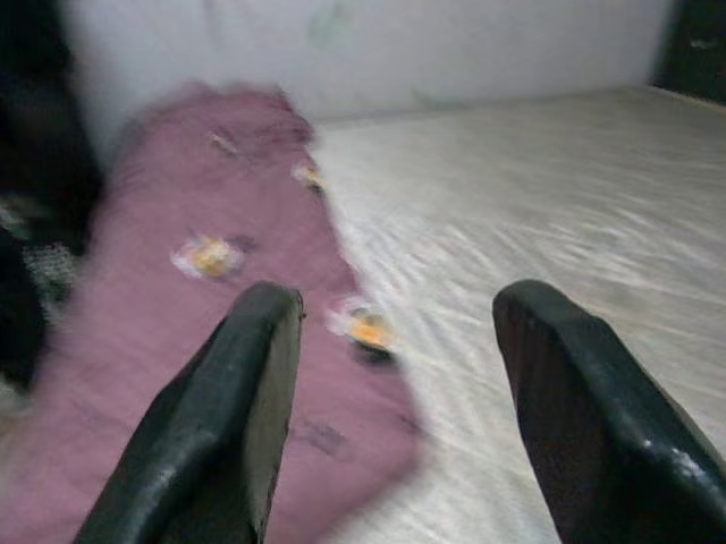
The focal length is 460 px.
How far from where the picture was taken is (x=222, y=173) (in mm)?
1021

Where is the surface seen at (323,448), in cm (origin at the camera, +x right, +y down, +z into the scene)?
(-3.7, 16.5, 41.8)

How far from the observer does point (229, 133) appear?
1157 millimetres

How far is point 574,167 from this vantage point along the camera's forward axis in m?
1.055

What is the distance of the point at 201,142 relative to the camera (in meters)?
1.118

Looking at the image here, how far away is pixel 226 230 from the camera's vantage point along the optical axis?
838 mm

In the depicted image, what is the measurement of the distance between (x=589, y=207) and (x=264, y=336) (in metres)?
0.945

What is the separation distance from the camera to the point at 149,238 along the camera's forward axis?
32.79 inches

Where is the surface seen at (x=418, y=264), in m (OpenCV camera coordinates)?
(0.088, -0.005, 0.761)

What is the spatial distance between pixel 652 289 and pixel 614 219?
0.711 feet

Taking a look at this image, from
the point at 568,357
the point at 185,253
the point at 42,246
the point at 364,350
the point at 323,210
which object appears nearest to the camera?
the point at 568,357

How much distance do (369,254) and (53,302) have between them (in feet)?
2.521

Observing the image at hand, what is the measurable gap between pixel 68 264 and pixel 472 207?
909 mm

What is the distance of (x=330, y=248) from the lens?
30.36 inches

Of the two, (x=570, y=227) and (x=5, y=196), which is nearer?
(x=570, y=227)

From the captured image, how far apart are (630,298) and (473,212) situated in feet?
1.071

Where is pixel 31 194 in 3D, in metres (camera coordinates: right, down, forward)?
(-0.729, -0.161, 1.002)

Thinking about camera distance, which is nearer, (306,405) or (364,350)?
(306,405)

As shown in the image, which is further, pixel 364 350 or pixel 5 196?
pixel 5 196

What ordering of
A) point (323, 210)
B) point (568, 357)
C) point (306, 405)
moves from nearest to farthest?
point (568, 357) < point (306, 405) < point (323, 210)

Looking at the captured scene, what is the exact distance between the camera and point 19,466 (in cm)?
47.5

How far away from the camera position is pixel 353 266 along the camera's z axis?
2.509ft

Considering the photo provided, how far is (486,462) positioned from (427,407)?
0.289 feet
